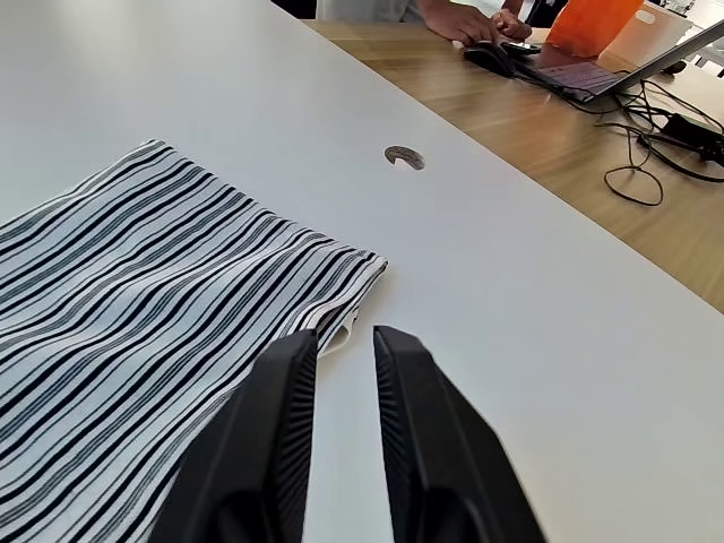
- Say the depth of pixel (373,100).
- I'd estimate 454 mm.
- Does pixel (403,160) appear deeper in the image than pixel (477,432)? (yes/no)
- Yes
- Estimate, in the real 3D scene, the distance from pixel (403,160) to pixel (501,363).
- Looks like 249 mm.
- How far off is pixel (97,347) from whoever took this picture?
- About 179 mm from the camera.
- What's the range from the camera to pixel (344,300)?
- I'd say 224 mm.
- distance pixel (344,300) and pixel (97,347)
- I get 136 mm.
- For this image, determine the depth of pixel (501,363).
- It's about 233 mm away.
